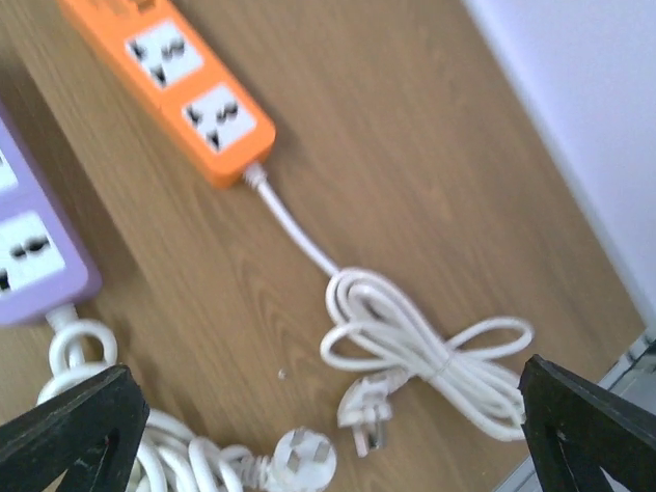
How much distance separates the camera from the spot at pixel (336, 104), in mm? Roughly 309 millimeters from the viewpoint.
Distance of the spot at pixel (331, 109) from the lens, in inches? Estimated at 12.1 inches.
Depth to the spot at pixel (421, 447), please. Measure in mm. 282 millimeters, roughly.
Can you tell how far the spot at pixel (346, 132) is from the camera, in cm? I'd estimate 30.7 centimeters.
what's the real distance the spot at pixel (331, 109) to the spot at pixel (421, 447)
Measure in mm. Roughly 254 millimeters.
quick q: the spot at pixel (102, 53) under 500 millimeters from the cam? Yep
